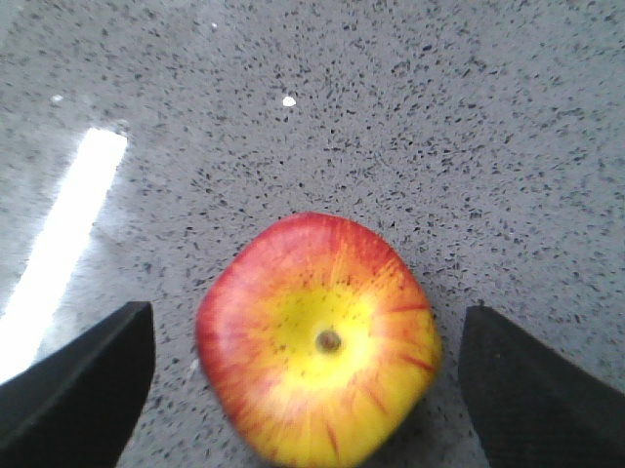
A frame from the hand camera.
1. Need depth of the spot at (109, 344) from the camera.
9 centimeters
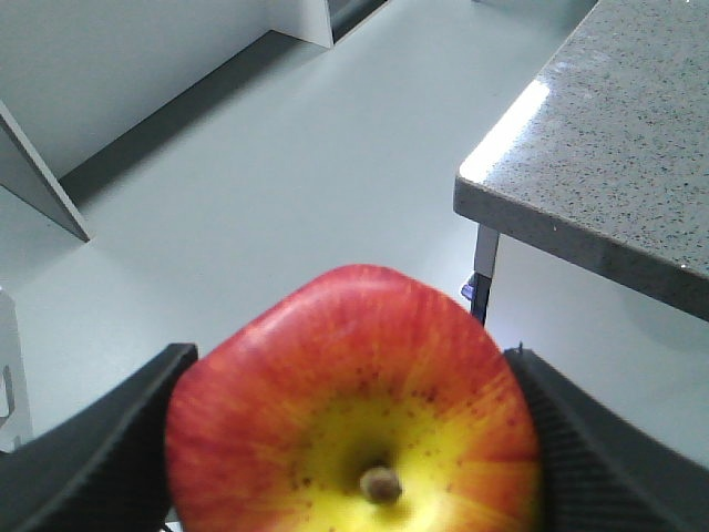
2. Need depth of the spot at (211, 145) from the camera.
181 centimeters
